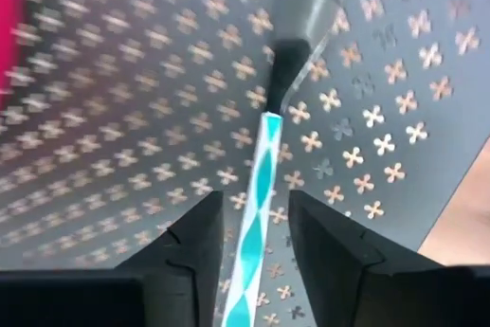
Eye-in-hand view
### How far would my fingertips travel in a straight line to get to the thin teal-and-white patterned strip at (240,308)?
5.1 cm

